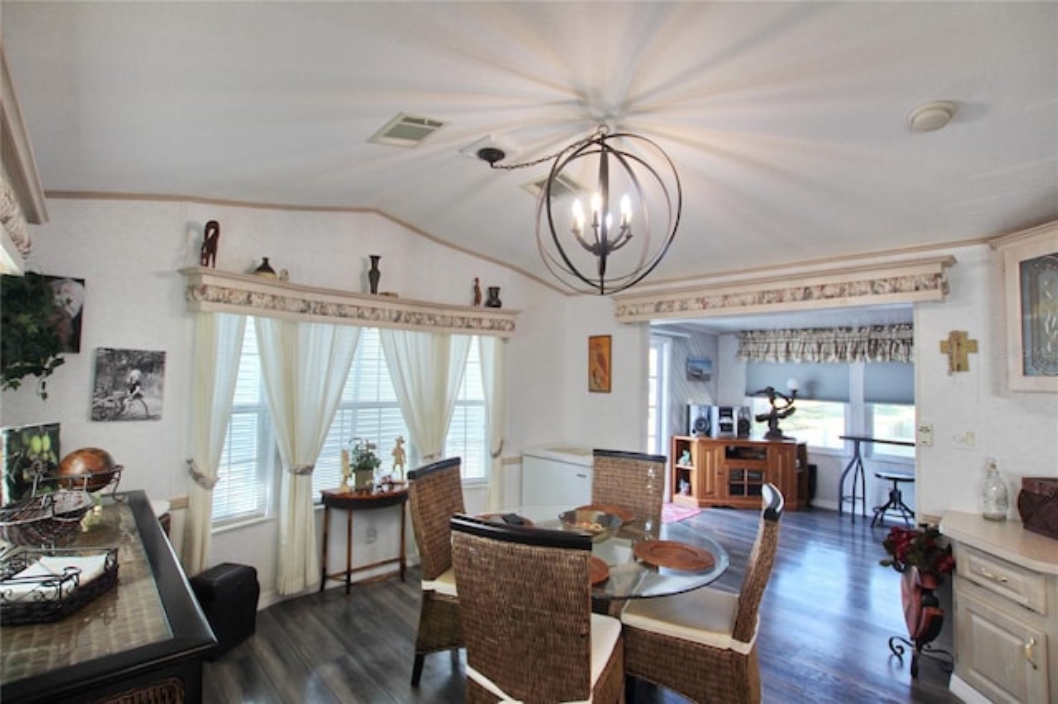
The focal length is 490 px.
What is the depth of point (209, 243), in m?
3.00
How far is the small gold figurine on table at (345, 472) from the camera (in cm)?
367.8
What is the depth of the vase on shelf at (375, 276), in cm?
378.1
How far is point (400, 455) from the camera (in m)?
3.98
